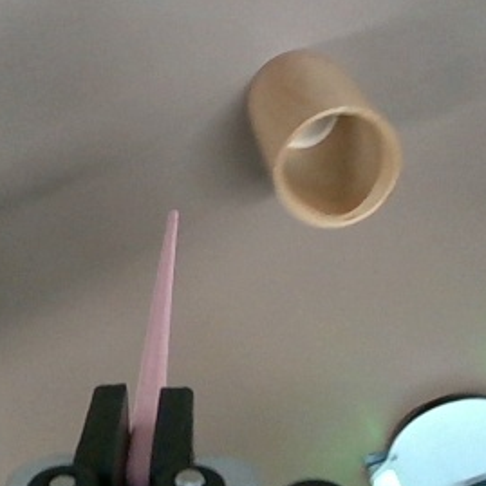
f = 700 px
Please work out how wide the tan brown cylindrical cup seen at (333, 154) is.
1) 8 centimeters
2) 14 centimeters
3) 26 centimeters
1
